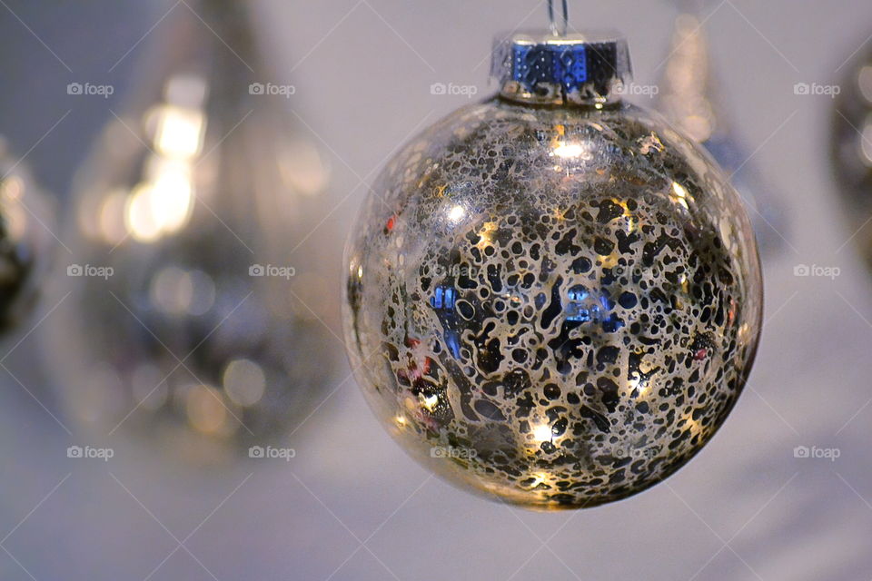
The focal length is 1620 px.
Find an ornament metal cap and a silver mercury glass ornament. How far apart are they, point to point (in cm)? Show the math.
Ornament metal cap: at (561, 67), depth ≈ 27.4 cm
Silver mercury glass ornament: at (554, 286), depth ≈ 25.3 cm
Difference in the image plane ≈ 3.7 cm
Depth difference = 27.4 − 25.3 = 2.1 cm
Distance = √(difference in the image plane² + depth difference²) = √(3.7² + 2.1²) = 4.3 cm
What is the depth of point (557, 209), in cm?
25.4
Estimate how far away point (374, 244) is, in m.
0.274
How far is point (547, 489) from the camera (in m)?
0.280
